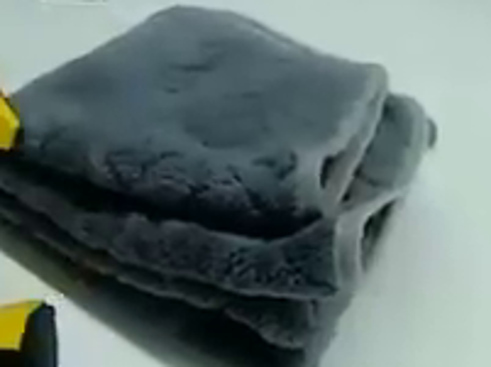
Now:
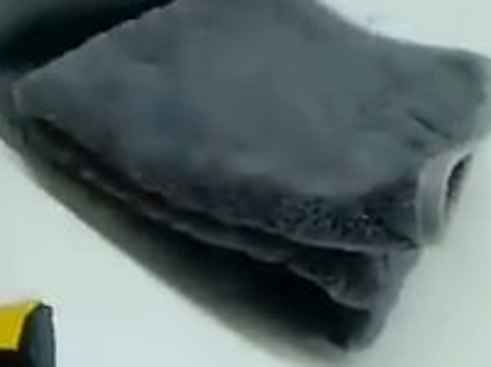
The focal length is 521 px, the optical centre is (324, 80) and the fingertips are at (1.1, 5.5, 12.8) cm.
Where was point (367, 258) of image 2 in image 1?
[295, 302]
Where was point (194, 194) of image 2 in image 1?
[134, 248]
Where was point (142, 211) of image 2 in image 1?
[89, 266]
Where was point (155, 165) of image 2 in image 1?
[97, 222]
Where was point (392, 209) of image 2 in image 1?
[310, 257]
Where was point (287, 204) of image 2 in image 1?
[215, 255]
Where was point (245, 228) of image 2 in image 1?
[182, 279]
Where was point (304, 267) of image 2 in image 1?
[238, 312]
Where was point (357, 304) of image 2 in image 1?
[290, 344]
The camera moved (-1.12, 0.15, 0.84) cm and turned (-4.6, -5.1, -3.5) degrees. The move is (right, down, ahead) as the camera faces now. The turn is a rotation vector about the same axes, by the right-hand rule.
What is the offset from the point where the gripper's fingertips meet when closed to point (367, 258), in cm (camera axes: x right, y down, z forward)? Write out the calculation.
Match in image 1: (295, 302)
Lens distortion: too large to triangulate
Depth ≈ 14.7 cm
Right of the camera ≈ 1.3 cm
Down from the camera ≈ 5.2 cm
Offset = (right, down, depth) - fingertips = (1.3, 5.2, 14.7) - (1.1, 5.5, 12.8) = (0.2, -0.3, 1.9) cm
Between the fingers? no
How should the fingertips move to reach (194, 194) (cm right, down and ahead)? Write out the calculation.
Match in image 1: (134, 248)
Lens distortion: too large to triangulate
Depth ≈ 15.6 cm
Right of the camera ≈ -4.1 cm
Down from the camera ≈ 3.5 cm
Offset = (right, down, depth) - fingertips = (-4.1, 3.5, 15.6) - (1.1, 5.5, 12.8) = (-5.2, -2.0, 2.8) cm
Between the fingers? no
